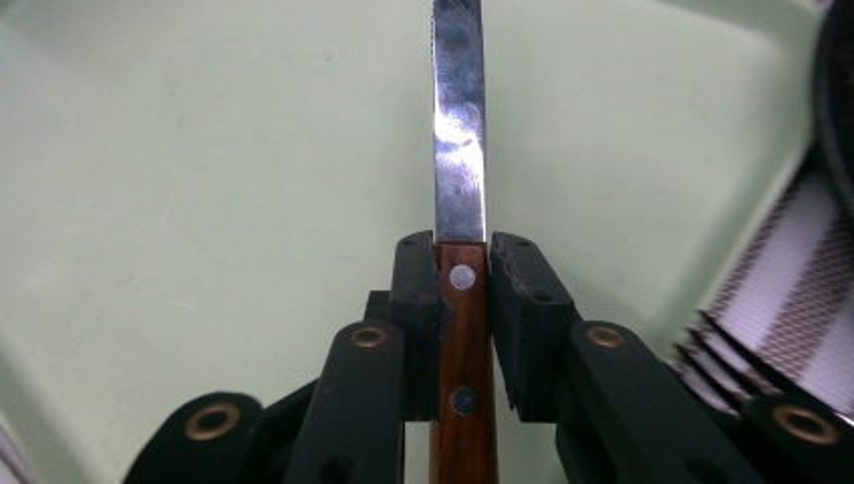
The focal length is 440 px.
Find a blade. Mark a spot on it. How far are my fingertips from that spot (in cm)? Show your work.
Where the fingertips would meet: pixel (461, 266), depth ≈ 11.2 cm
Blade: pixel (458, 33), depth ≈ 10.0 cm
Ahead = object depth - fingertip depth = 10.0 - 11.2 = -1.2 cm
Right of the fingertips ≈ -0.2 cm
Down from the fingertips ≈ -5.4 cm
Total distance = √(ahead² + right² + down²) = √((-1.2)² + (-0.2)² + (-5.4)²) = 5.5 cm
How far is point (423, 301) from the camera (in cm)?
7.1
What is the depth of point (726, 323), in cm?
12.3
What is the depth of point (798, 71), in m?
0.13
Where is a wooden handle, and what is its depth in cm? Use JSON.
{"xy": [464, 454], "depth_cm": 8.2}
